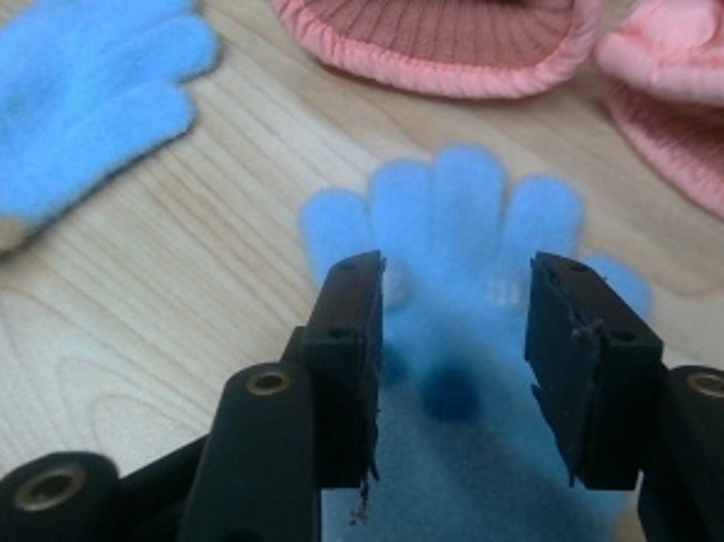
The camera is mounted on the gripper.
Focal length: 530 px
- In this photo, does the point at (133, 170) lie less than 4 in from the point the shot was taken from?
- No
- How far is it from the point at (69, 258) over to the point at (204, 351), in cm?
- 5.1 cm
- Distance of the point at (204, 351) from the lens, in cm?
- 14.0 cm
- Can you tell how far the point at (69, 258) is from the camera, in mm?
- 157 mm
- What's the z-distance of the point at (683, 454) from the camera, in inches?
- 2.2 in
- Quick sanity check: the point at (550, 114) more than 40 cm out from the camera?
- No
